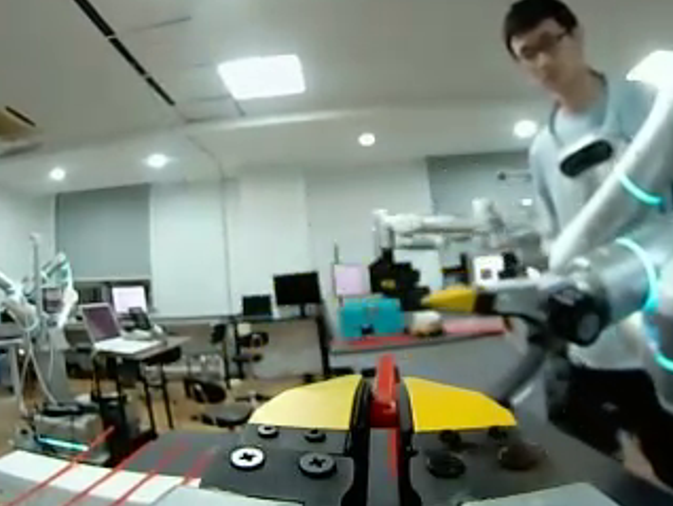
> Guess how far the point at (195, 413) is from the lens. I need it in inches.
139.6 in
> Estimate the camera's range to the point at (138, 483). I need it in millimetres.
334 mm
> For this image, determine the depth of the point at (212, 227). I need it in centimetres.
497.8 cm
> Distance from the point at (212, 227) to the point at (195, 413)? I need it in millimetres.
2196 mm
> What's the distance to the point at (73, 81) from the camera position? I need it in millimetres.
2804 mm
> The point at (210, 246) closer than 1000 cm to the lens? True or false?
True
